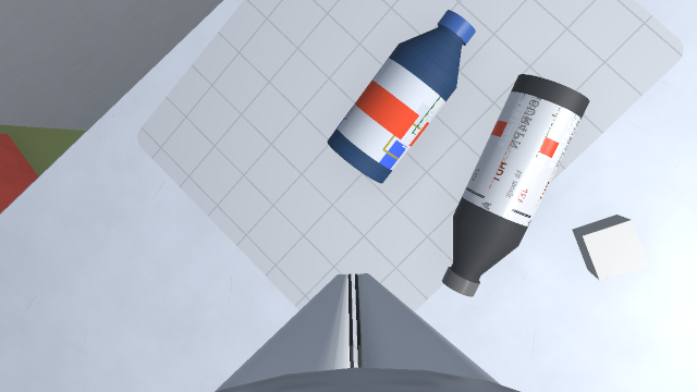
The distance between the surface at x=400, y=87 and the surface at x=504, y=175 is 0.108 metres.
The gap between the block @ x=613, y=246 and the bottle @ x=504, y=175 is 0.040 metres.
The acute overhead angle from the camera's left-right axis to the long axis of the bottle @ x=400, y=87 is 52°.
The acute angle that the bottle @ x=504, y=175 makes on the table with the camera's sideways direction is 67°.
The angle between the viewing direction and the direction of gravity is 13°.
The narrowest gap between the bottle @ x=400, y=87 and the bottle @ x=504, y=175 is 0.042 metres.
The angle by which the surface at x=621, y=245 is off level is 0°.
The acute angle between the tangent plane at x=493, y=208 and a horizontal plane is 9°.
